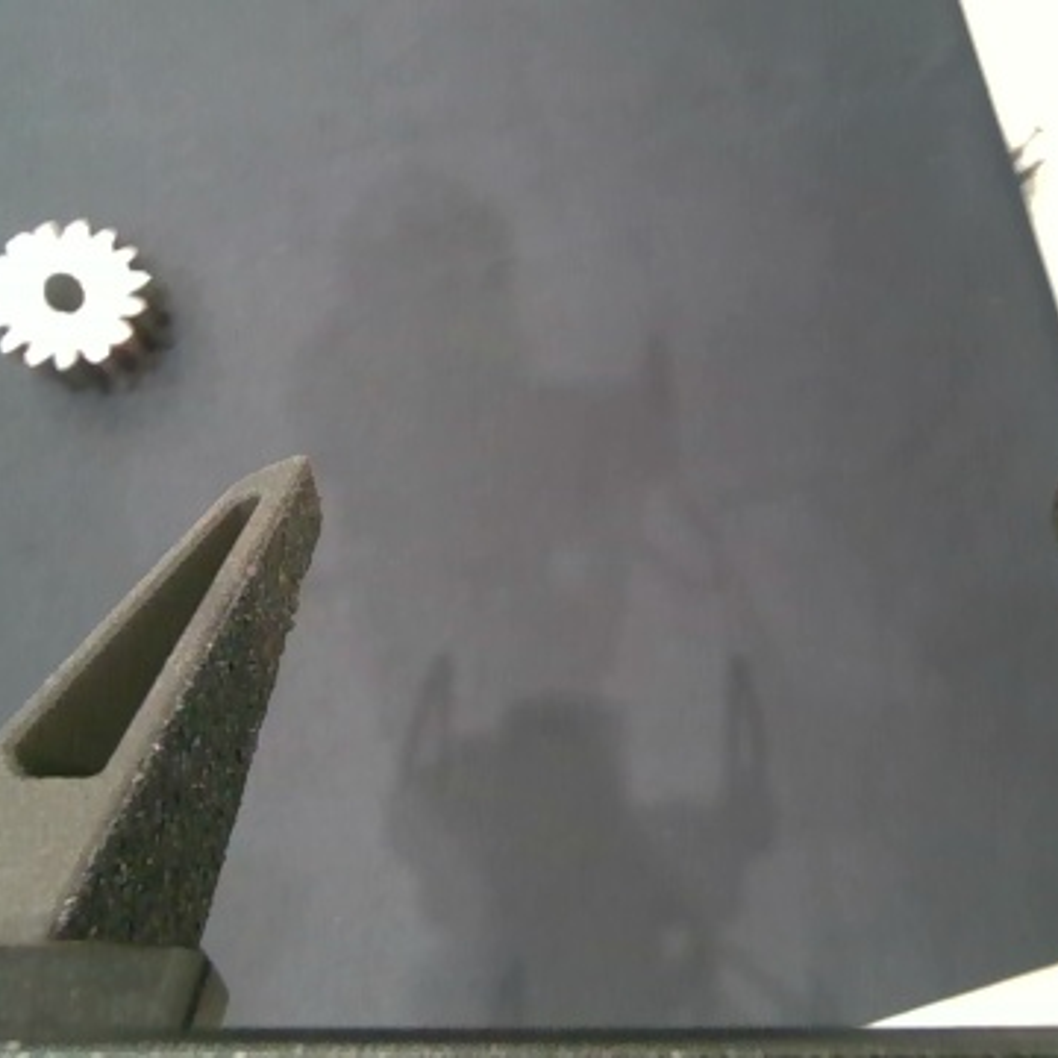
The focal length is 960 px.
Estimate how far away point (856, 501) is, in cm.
36.1
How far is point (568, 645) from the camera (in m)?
0.340
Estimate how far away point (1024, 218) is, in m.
0.389
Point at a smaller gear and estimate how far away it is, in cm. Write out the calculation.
Location: (66, 292)
Edge pixels: (60, 228), (69, 369)
Size in the image = √((69 - 60)² + (369 - 228)²) = 141 px
Physical size ≈ 4.8 cm
Depth = focal length × physical size / size in the image = 960 × 4.8 / 141 = 32.7 cm
